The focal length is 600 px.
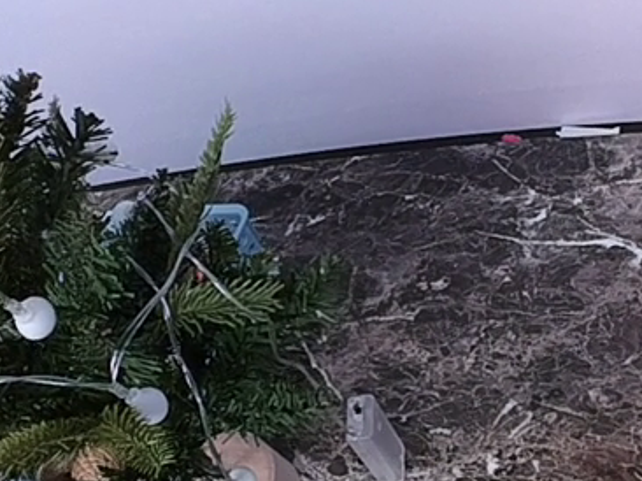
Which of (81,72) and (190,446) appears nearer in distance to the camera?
(190,446)

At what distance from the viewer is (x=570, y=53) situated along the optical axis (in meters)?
0.52

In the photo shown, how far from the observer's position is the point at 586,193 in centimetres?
49.4

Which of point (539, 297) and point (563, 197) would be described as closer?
point (539, 297)

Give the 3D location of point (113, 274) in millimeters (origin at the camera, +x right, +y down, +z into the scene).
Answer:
(-73, 12, 202)

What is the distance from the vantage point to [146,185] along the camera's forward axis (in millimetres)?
787

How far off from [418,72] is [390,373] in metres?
0.30

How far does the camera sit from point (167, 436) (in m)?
0.23

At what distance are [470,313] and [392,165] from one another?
203mm

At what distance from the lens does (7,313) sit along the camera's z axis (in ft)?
0.66

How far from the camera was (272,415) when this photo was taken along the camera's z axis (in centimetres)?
26.9

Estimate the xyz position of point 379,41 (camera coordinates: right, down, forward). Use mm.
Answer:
(56, -194, 563)

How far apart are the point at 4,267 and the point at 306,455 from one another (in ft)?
0.99

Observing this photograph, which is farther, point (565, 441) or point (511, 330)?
point (511, 330)

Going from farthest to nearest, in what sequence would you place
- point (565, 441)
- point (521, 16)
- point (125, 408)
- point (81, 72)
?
point (81, 72)
point (521, 16)
point (565, 441)
point (125, 408)

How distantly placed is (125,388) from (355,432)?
178 mm

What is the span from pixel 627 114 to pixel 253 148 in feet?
1.42

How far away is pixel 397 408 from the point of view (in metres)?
0.44

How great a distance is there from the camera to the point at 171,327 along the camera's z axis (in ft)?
0.81

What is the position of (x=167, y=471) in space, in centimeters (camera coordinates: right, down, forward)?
(-6.9, 10.2, 24.7)

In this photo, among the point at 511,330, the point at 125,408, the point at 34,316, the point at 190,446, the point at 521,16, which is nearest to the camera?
the point at 34,316

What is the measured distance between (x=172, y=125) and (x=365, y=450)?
1.654 ft

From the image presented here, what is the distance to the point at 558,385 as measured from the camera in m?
0.40
